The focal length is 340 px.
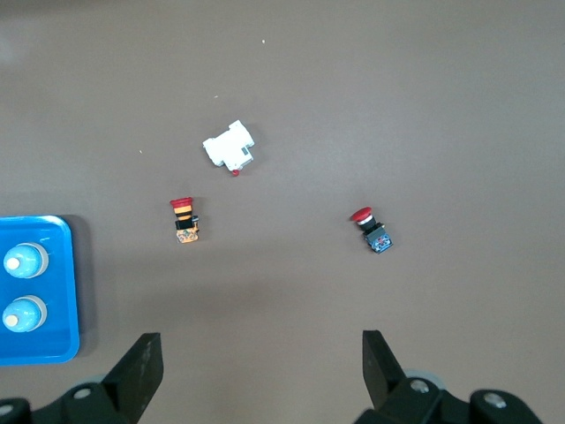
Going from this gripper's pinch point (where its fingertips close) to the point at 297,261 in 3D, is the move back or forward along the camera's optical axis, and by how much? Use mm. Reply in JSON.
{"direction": "forward", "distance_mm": 457}

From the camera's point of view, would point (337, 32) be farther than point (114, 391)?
Yes

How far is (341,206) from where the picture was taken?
615mm

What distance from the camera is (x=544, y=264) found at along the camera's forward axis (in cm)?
61.7

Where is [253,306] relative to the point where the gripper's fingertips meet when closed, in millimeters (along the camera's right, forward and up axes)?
(-45, 462, -111)

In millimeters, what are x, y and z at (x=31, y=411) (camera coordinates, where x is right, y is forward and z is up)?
(-77, 103, -60)

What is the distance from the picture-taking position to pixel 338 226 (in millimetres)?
616

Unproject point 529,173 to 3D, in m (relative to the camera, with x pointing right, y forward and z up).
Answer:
(0.440, 0.608, 0.072)

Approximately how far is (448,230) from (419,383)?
572mm

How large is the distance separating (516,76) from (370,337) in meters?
0.661

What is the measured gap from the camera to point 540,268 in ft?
2.024

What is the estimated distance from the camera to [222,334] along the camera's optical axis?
0.629m

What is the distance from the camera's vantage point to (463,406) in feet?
0.332

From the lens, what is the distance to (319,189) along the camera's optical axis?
0.614m

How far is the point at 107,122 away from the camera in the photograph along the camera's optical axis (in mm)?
610

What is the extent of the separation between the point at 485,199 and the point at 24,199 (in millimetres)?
837

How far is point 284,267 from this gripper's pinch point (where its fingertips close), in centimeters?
45.9

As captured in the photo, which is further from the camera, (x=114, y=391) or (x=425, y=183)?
(x=425, y=183)

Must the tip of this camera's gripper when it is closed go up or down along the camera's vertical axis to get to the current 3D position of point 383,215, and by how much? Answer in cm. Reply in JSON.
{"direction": "up", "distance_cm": 5.5}

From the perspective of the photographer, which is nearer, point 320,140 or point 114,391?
point 114,391

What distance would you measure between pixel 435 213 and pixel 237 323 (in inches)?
16.21

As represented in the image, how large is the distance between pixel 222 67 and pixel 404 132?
34.4 cm

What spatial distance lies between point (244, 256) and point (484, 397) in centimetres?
53.9

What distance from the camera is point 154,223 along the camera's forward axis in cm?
61.9

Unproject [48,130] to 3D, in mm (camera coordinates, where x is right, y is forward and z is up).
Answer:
(-427, 611, 150)
